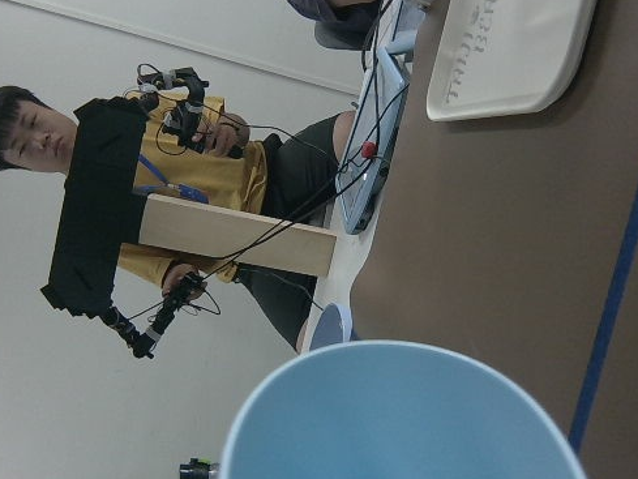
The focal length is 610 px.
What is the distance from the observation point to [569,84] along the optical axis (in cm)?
35.5

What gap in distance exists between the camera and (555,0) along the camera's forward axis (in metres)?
0.39

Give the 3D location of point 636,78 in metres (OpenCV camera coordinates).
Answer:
(0.160, -0.081, 0.300)

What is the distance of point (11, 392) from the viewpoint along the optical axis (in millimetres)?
2436

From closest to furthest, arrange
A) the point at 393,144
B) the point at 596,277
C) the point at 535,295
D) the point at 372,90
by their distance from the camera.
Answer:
the point at 596,277
the point at 535,295
the point at 393,144
the point at 372,90

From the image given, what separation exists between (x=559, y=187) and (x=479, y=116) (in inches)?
4.78

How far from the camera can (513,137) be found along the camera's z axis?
0.41 m

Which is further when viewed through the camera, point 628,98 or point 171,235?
point 171,235

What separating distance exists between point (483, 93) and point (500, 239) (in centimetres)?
12.9

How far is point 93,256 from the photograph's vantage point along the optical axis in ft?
3.94

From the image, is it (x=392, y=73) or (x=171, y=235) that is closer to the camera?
(x=392, y=73)

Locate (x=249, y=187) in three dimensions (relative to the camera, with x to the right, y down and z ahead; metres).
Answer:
(-0.190, -0.144, 1.673)

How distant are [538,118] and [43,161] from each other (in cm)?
166.5

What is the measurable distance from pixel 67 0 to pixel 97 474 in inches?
74.15

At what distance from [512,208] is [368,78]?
2.714 ft

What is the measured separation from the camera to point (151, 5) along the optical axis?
2.37m

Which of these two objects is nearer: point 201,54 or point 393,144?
point 393,144

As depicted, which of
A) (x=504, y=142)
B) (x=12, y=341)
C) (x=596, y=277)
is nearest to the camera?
(x=596, y=277)

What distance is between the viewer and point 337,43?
155.4 cm

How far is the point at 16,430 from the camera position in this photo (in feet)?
8.05

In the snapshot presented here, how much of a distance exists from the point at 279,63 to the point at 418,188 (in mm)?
2044

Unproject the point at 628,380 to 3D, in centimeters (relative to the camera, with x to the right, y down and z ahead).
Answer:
(13.8, 6.3, 26.8)

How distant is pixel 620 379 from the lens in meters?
0.27
